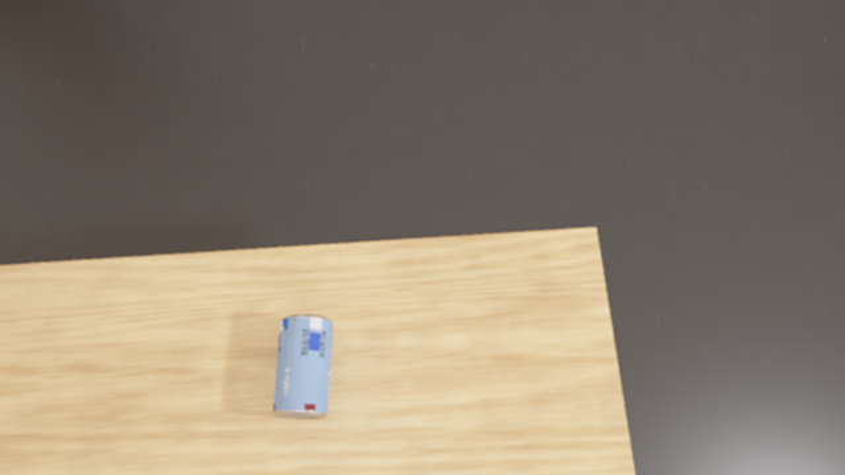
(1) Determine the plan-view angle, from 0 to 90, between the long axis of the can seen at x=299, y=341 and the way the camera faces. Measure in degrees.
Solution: 2
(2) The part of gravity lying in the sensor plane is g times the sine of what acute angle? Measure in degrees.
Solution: 19
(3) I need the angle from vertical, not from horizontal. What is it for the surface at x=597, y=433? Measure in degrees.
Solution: 90
